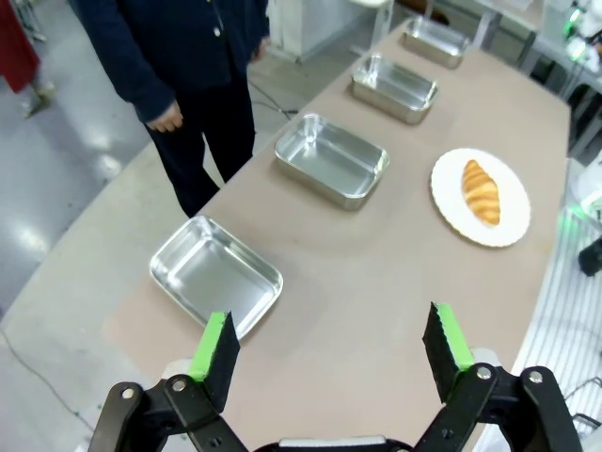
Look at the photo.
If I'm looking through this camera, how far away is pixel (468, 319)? 501 millimeters
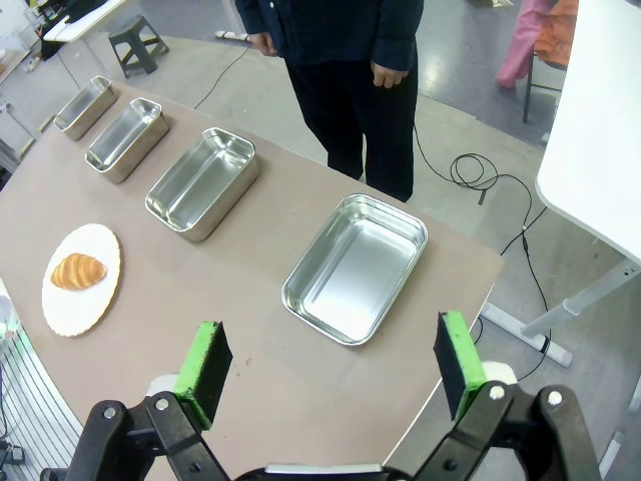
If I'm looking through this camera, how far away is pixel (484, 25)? 2022 millimeters
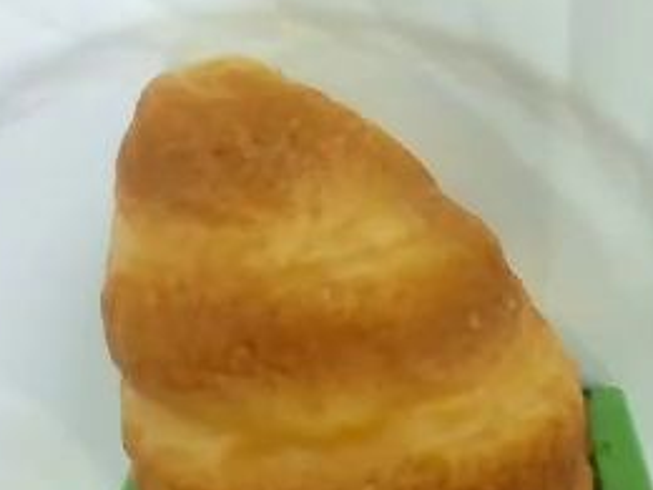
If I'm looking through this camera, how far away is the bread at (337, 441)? 94 millimeters
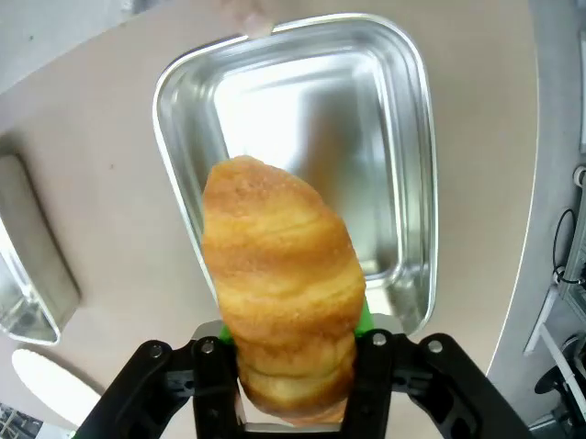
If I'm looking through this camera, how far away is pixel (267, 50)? 154 millimeters
